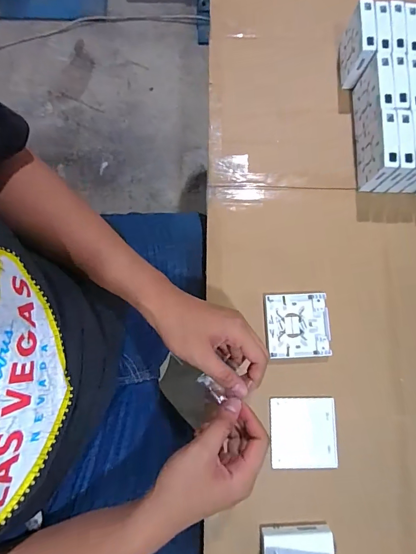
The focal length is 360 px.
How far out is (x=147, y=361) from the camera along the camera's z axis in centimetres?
47.5

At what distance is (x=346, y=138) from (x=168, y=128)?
93.2 centimetres

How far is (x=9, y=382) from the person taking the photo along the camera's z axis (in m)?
0.294

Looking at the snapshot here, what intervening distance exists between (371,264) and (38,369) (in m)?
0.496

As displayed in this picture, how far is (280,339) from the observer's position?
49.6 centimetres

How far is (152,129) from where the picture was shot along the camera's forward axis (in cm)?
133.5

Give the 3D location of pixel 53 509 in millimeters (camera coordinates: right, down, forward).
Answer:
(-159, 240, 391)

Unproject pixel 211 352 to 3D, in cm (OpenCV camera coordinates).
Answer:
(0.4, 7.8, 37.9)

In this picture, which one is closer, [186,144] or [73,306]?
[73,306]

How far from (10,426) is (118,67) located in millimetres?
1475

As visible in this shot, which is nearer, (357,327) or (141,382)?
(141,382)

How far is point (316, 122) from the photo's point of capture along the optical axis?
557mm

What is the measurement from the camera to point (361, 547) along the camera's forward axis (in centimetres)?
47.7

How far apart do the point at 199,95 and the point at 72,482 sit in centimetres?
132.4

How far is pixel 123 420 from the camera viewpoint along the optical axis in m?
0.442

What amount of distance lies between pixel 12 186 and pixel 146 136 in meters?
1.074

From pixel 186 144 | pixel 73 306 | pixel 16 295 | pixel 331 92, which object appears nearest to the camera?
pixel 16 295

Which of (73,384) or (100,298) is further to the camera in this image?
(100,298)

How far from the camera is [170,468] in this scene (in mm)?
355

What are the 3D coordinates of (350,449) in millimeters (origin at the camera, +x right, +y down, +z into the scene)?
(216, 258, 543)

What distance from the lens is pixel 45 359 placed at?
0.328m

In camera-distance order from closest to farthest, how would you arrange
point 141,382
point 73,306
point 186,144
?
point 73,306 < point 141,382 < point 186,144

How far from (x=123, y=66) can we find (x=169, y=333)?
4.581ft
